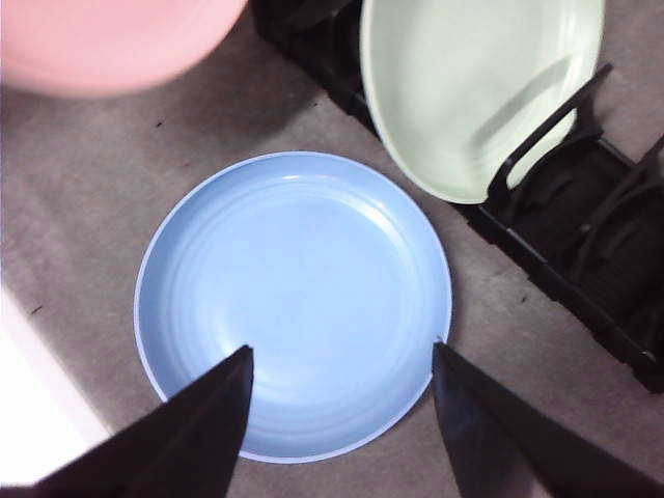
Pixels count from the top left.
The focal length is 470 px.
* **nearest to cam (the spot at (509, 408)|the blue plate at (296, 300)):** the spot at (509, 408)
* **the spot at (489, 53) depth from viewpoint:** 31.7 centimetres
* **the spot at (320, 68) observed depth:** 36.1 centimetres
* **the spot at (193, 358) observed depth:** 30.0 centimetres
